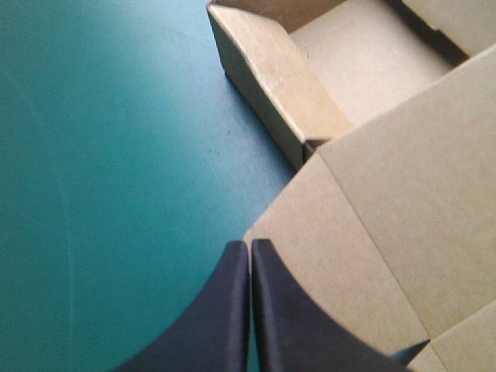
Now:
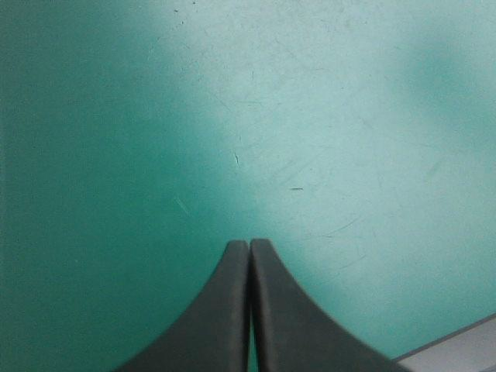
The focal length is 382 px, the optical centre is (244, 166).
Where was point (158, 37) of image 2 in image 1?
[190, 183]
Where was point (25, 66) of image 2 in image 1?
[90, 210]
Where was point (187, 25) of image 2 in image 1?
[212, 173]
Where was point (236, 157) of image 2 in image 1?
hidden
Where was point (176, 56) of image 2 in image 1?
[204, 197]
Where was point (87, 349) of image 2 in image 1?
out of view
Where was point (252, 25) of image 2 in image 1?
[260, 171]
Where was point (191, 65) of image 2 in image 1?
[216, 204]
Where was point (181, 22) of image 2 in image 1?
[207, 171]
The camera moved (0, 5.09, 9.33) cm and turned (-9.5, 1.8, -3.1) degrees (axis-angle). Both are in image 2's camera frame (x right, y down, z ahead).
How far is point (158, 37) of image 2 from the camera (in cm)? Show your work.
Same point in image 1: (190, 183)
Lens distortion: small
Corrected for the turn = (190, 183) rotated by (9.5, -1.8, 3.1) degrees = (178, 116)
Shift in y = 116 - 37 = 79 px
Pixels from centre = 116 - 166 = -50 px
Depth = (focal length * move down - pixels from centre * move ahead) / shift = (382 * 5.09 - (-50) * 9.33) / 79 = (1944.38 - (-466.5)) / 79 = 2410.88 / 79 = 30.5 cm
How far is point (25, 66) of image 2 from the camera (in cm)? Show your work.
Same point in image 1: (90, 210)
Lens distortion: small
Corrected for the turn = (90, 210) rotated by (9.5, -1.8, 3.1) degrees = (76, 138)
Shift in y = 138 - 66 = 72 px
Pixels from centre = 138 - 166 = -28 px
Depth = (focal length * move down - pixels from centre * move ahead) / shift = (382 * 5.09 - (-28) * 9.33) / 72 = (1944.38 - (-261.24)) / 72 = 2205.62 / 72 = 30.6 cm
